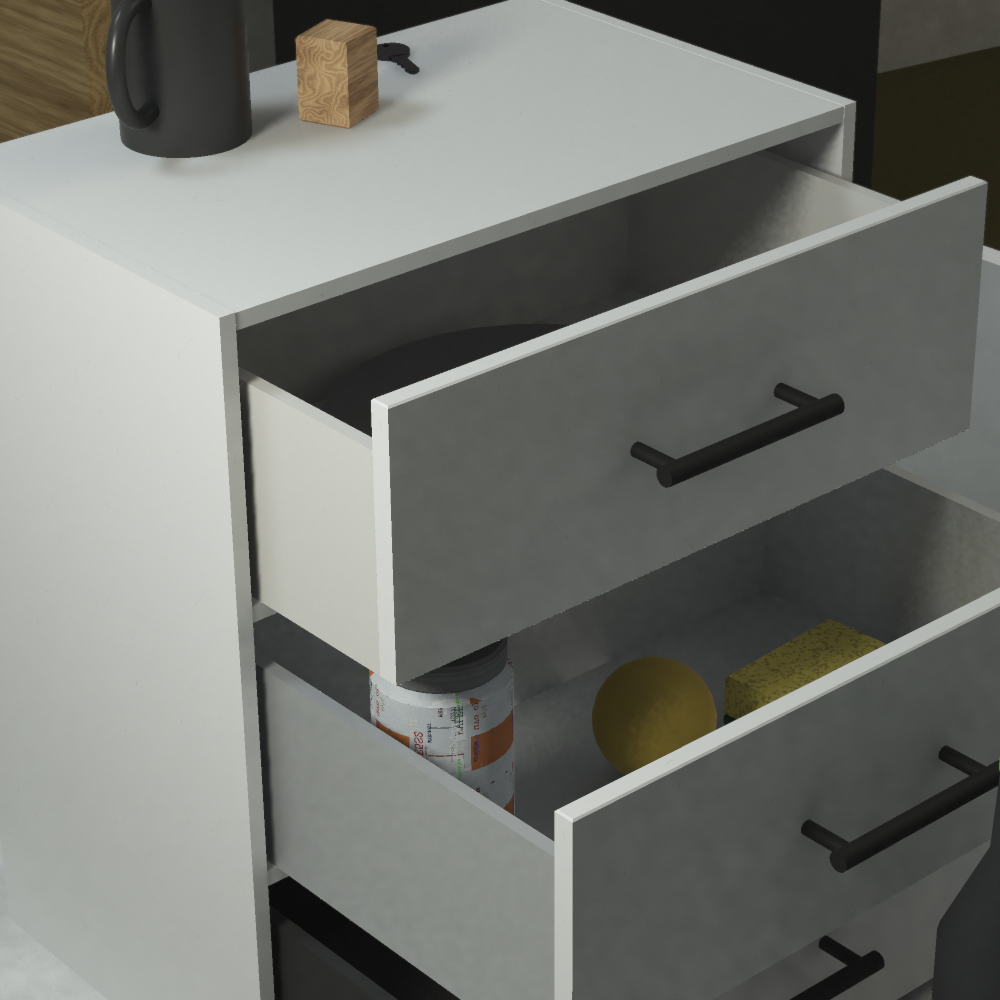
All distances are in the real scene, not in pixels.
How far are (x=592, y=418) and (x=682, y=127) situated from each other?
0.248 meters

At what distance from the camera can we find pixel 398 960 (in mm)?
1666

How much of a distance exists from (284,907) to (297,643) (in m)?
0.237

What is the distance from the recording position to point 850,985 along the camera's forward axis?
1.528 meters

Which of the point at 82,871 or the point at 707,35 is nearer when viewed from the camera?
the point at 82,871

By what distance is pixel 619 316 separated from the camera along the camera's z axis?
1353mm

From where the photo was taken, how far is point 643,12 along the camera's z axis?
390.2 cm

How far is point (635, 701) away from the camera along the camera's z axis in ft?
4.951

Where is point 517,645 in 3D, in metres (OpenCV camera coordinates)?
(0.010, 0.081, 1.598)

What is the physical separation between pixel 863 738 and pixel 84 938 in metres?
0.511

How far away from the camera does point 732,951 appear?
1377 mm

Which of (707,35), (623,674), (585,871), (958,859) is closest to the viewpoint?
(585,871)

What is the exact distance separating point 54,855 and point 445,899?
0.364m

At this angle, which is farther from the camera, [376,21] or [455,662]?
[376,21]

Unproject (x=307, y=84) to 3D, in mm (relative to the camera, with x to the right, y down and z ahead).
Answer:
(-103, -223, 1543)

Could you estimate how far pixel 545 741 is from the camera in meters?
1.582

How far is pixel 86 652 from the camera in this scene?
1538mm
